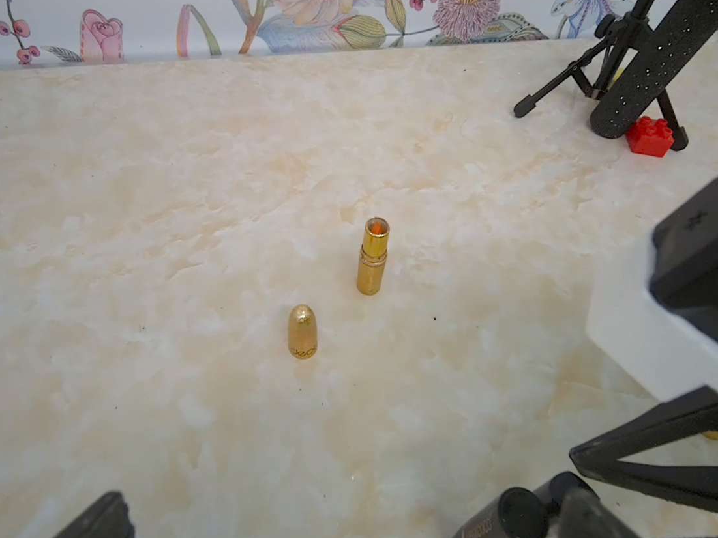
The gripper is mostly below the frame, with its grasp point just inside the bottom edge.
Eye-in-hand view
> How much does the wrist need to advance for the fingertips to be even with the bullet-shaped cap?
6.4in
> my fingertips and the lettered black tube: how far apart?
4.0in
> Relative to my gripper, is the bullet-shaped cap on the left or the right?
Left
